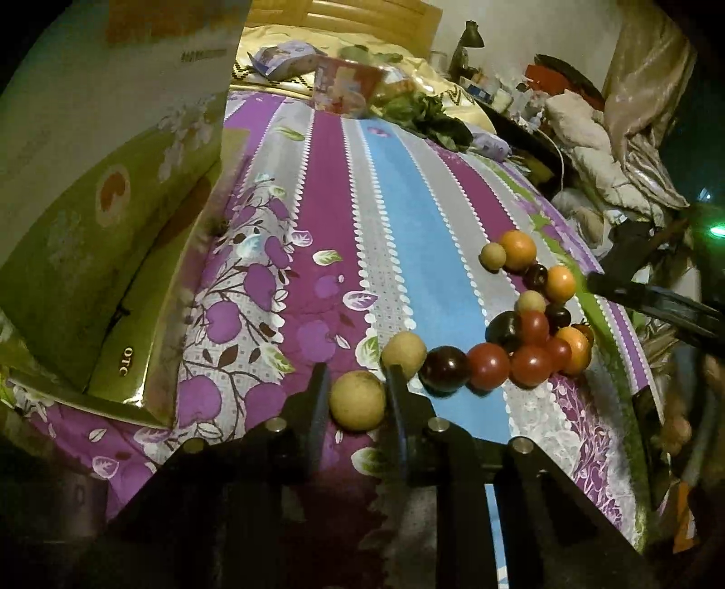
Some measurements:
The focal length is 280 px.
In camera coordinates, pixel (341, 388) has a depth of 0.112 m.
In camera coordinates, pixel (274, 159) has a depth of 0.225 m.
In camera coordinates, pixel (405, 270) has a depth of 0.187 m.
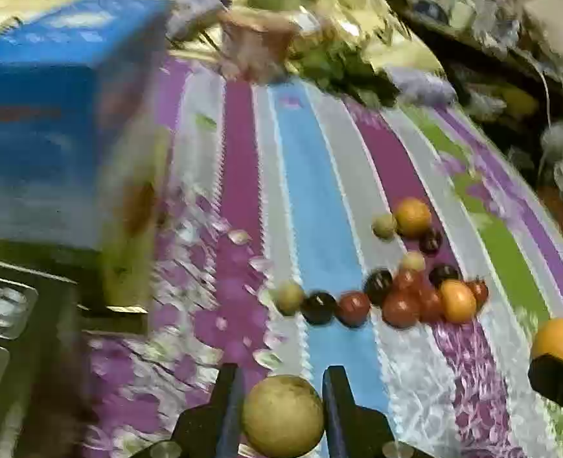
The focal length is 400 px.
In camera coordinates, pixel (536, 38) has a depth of 1.246 m.
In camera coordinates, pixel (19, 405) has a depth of 0.121 m.
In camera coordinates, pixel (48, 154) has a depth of 0.156 m.
